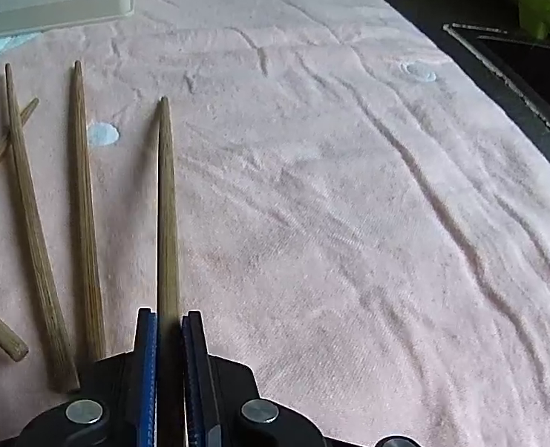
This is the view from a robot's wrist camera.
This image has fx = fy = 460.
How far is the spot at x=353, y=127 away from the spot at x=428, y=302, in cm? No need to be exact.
12cm or so.
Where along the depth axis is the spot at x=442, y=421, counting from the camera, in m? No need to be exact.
It's 0.15m away.
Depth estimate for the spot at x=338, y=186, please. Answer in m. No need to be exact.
It's roughly 0.22m from the lens.
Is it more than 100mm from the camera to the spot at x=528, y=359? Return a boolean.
True
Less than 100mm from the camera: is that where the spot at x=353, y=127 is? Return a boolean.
False
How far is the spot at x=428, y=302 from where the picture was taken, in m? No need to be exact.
0.18m from the camera.
